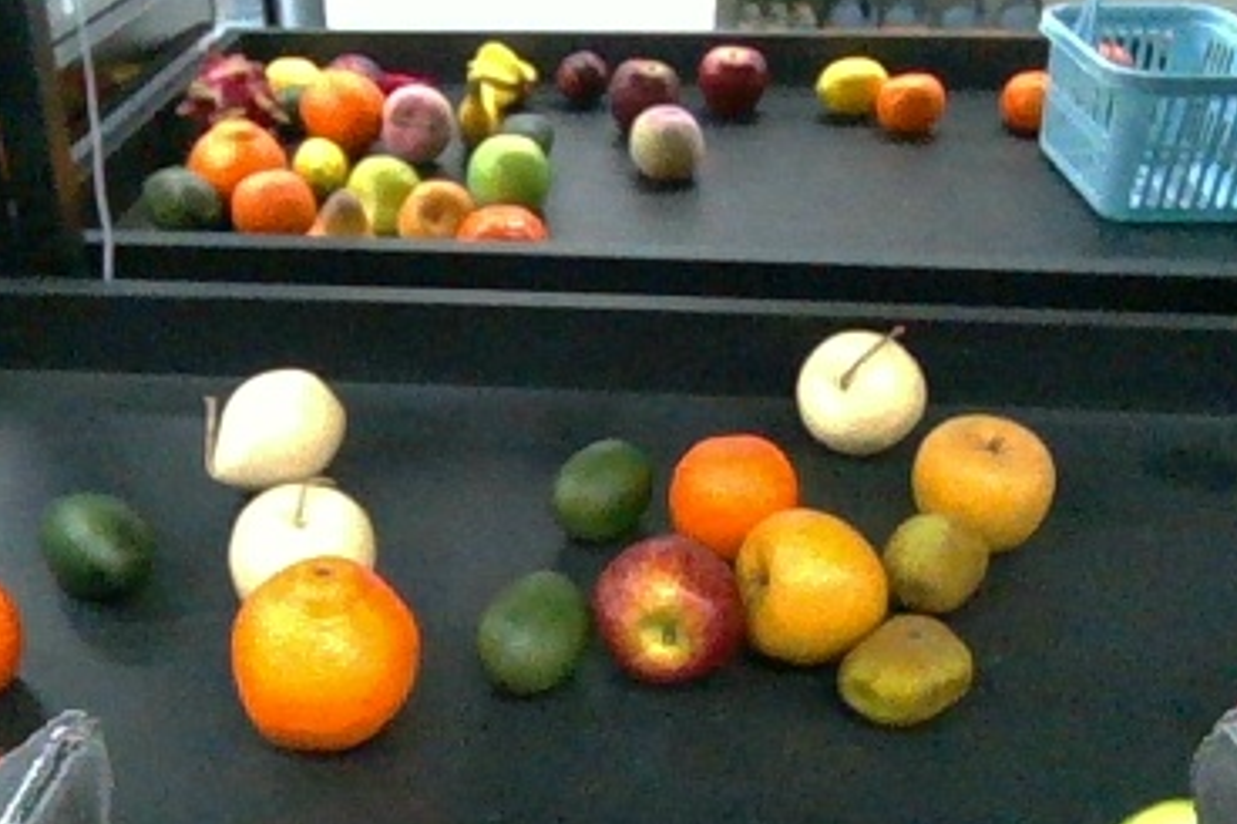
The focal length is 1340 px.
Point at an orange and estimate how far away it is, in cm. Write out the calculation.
Position in the image: (324, 637)
Endpoints: (326, 556), (326, 748)
Size in the image = 748 - 556 = 192 px
Physical size: about 9.6 cm
Distance from the camera = focal length * physical size / size in the image = 1340 * 9.6 / 192 = 67.0 cm
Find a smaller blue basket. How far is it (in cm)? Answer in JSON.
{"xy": [1171, 95], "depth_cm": 131.0}
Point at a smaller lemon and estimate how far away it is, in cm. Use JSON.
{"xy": [324, 156], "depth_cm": 153.1}
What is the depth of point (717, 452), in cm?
83.5
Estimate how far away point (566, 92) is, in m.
1.743
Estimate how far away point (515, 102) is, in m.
1.718
